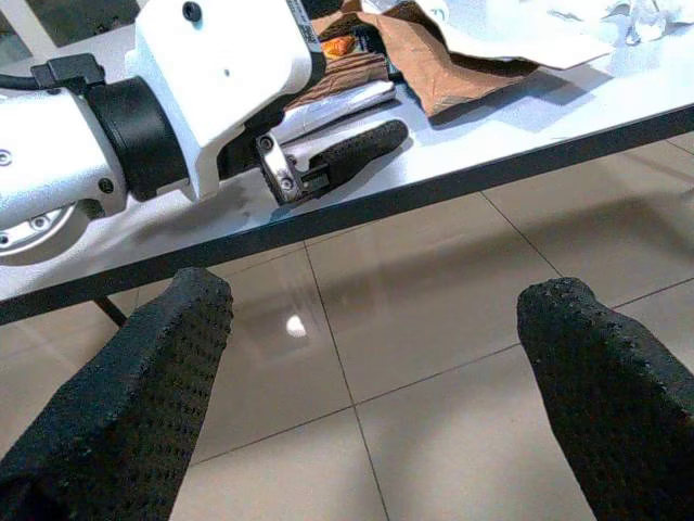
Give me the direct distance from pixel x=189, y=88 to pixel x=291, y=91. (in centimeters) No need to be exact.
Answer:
4 cm
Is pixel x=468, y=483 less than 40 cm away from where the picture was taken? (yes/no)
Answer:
no
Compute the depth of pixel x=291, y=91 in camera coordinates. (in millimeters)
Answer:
152 mm
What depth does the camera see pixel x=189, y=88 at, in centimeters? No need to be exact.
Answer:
16 cm
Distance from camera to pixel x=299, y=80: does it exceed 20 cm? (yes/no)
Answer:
no
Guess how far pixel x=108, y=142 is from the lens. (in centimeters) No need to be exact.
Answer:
17 cm
